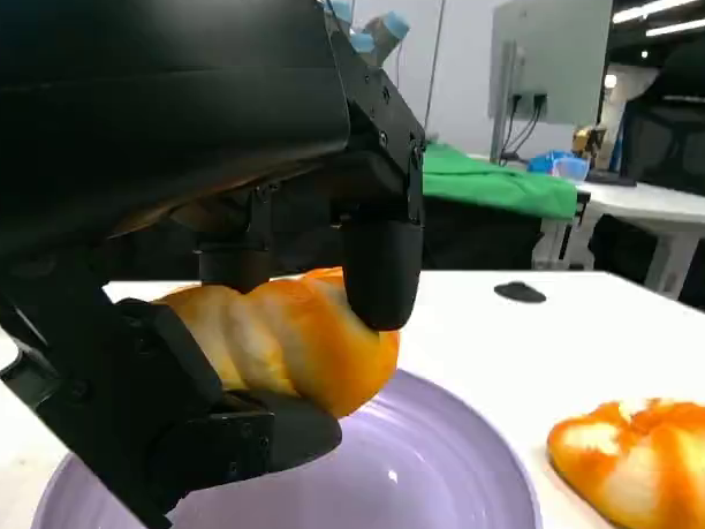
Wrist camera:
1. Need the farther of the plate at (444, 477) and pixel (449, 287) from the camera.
Pixel (449, 287) is more distant.
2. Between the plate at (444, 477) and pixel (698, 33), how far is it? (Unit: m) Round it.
It comes to 5.8m.
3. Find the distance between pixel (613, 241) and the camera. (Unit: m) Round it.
I'd estimate 1.6m.
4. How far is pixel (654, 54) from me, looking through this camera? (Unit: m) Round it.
4.4m or so.
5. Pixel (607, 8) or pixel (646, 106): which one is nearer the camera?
Pixel (607, 8) is in front.
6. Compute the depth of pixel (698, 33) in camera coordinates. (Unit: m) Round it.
Looks like 4.3m.
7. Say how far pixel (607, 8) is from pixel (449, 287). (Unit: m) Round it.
About 0.9m apart.
